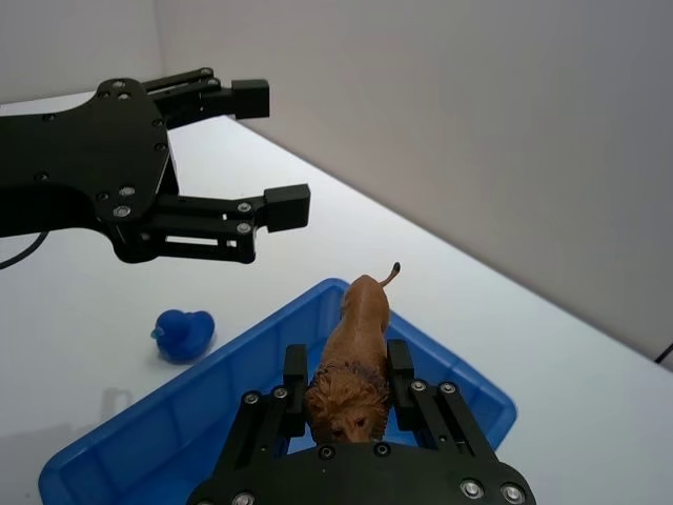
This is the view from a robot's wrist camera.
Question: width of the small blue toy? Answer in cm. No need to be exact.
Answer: 5 cm

